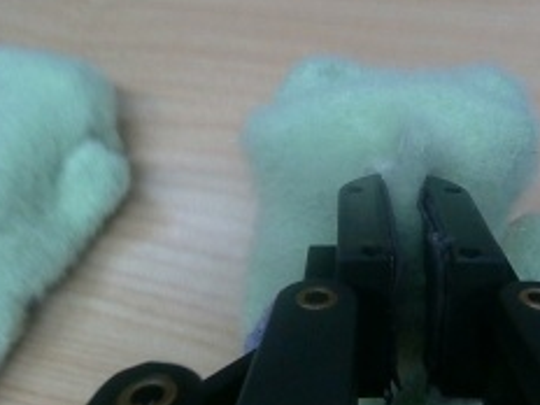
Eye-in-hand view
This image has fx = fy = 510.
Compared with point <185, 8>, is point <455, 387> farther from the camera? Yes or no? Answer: no
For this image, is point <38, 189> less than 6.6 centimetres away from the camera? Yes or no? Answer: no
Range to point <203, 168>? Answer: approximately 18.0 centimetres
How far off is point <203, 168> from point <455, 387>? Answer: approximately 12.4 centimetres
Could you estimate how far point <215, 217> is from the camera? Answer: approximately 16.9 centimetres
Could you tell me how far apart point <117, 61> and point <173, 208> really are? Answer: approximately 7.6 centimetres
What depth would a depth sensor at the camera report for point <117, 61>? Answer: approximately 21.3 centimetres
